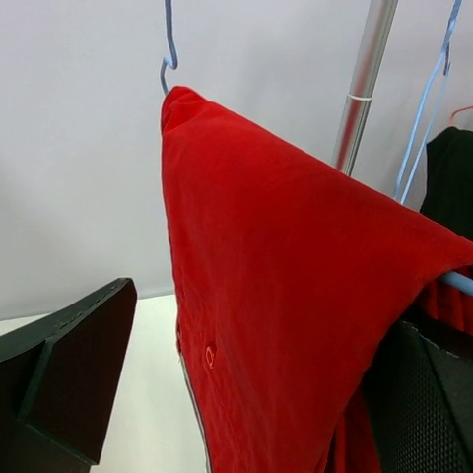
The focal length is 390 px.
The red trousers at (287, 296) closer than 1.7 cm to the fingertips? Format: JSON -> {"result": false}
